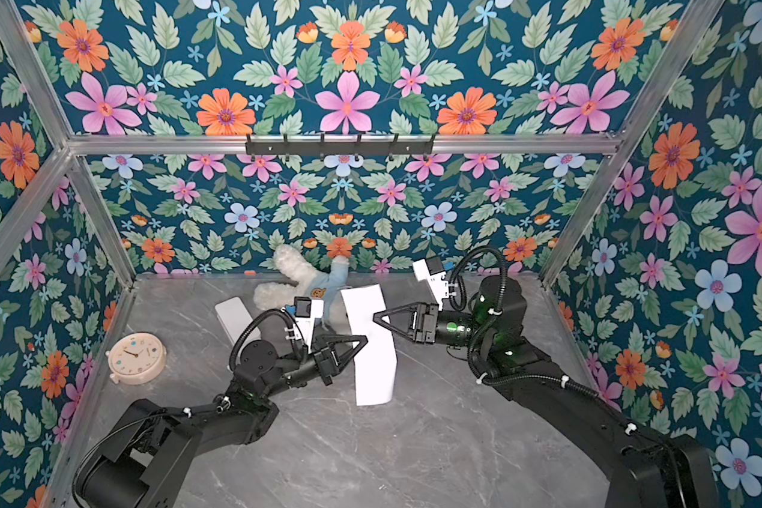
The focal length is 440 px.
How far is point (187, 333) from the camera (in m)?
1.106
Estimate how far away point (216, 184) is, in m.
1.038
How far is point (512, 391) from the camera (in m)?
0.620
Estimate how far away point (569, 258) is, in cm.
117.8
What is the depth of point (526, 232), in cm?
115.6
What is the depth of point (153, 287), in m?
1.217
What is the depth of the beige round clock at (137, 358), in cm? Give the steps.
Actual span ≈ 14.3 cm
Opposite edges: (107, 358), (167, 358)
Span in pixels = 167 − 107 = 60 px
Depth = focal length × actual span / span in pixels = 440 × 14.3 / 60 = 104.9 cm
